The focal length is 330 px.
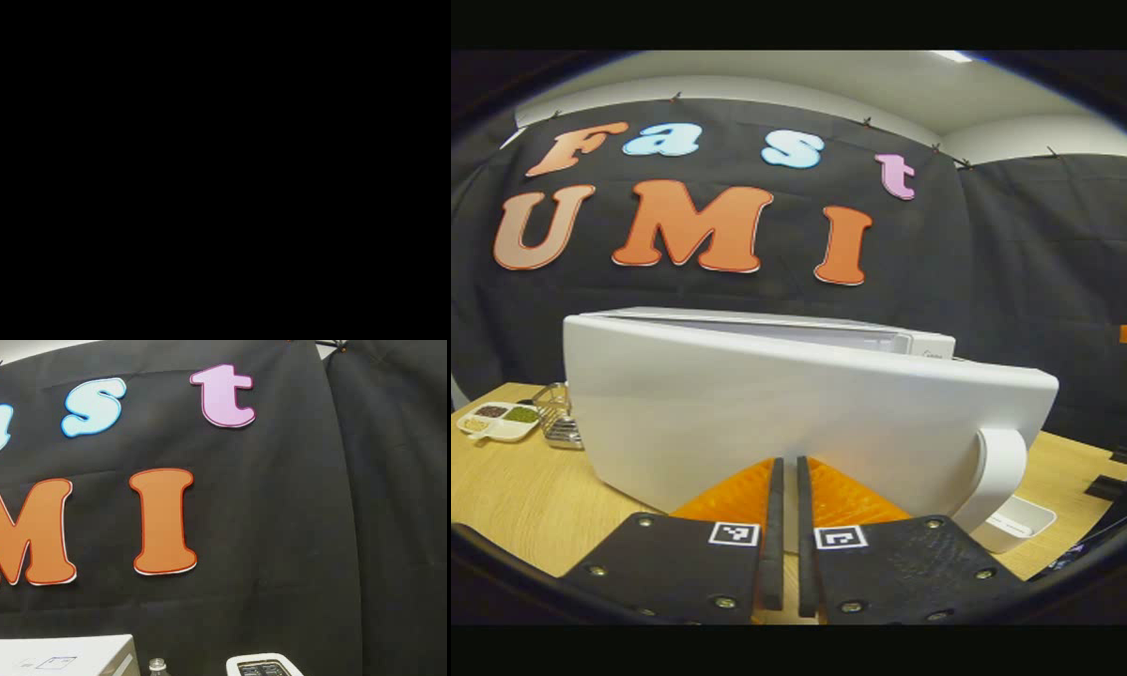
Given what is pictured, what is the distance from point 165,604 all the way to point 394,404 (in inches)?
35.52

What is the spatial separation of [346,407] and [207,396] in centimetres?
47.3

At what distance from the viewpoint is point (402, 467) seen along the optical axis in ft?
2.508

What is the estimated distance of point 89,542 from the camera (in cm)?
75.1

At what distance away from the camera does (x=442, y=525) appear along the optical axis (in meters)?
0.620

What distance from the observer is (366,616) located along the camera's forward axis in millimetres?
796

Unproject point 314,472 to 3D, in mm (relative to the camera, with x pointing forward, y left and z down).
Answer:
(909, -264, -127)

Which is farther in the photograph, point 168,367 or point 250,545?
point 168,367

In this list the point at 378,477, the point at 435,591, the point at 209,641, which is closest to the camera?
the point at 435,591

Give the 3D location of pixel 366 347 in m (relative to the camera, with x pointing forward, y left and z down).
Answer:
(0.947, -0.471, -0.700)

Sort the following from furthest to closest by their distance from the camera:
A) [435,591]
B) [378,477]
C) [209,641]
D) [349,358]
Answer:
[349,358] > [378,477] > [209,641] > [435,591]

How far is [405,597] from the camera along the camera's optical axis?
0.684m

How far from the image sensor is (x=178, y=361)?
0.955 m

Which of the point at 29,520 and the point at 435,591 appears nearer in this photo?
the point at 435,591

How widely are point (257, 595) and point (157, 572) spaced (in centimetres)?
26.1

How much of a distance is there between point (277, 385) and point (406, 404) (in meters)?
0.415

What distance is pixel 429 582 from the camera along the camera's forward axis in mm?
624

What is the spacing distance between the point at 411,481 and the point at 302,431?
37.2 centimetres

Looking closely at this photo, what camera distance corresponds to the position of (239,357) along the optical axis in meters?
1.001

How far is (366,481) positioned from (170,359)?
0.769m

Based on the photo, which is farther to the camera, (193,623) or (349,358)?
(349,358)

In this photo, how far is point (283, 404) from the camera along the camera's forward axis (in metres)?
0.966

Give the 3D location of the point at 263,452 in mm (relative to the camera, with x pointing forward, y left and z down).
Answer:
(897, -109, -180)
